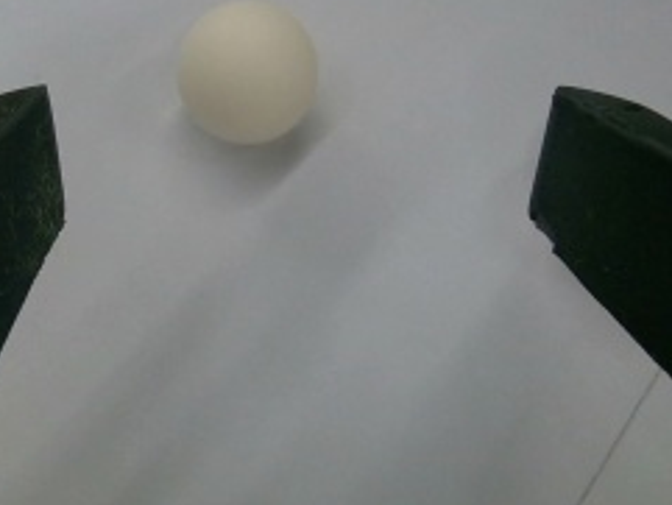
Estimate the distance between the camera and the smooth cream ball located at [249, 54]. Answer in a sentence. Answer: Relative to the camera, the smooth cream ball located at [249, 54] sits at a depth of 15.8 centimetres.
Jaw opening for the smooth cream ball located at [249, 54]? Answer in a sentence. Answer: The physical width of the smooth cream ball located at [249, 54] comes out to 3.8 centimetres.
